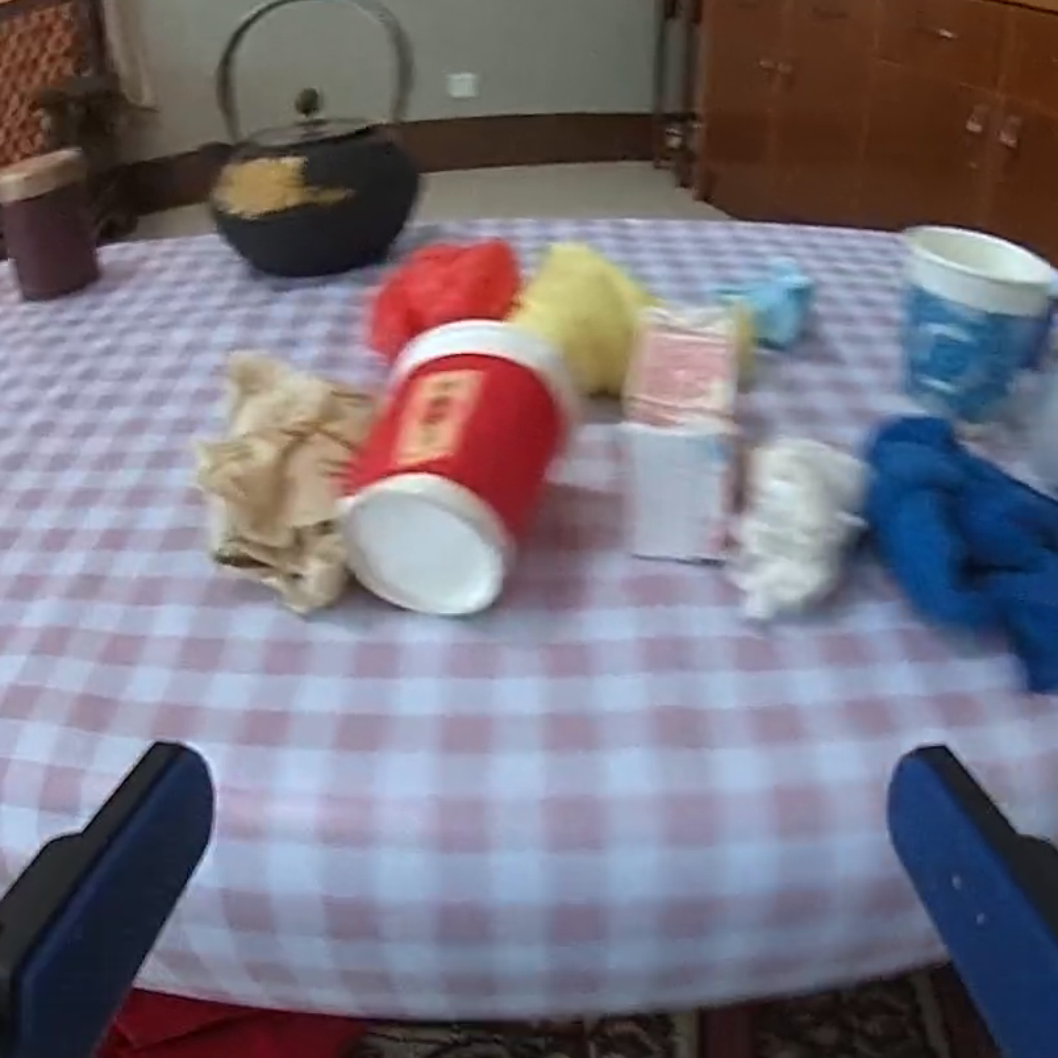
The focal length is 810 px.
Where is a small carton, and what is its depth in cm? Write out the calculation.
Pixel: (679, 428)
Endpoints: (621, 433), (738, 435)
Span in the image = √((738 - 621)² + (435 - 433)²) = 117 px
Actual span ≈ 3.7 cm
Depth = focal length · actual span / span in the image = 810 · 3.7 / 117 = 25.6 cm
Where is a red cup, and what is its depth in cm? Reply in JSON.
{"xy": [445, 482], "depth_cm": 22.7}
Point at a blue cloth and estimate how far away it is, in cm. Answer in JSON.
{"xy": [986, 553], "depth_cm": 23.3}
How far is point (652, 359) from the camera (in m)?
0.290
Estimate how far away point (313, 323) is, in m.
0.442
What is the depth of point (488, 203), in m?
2.241
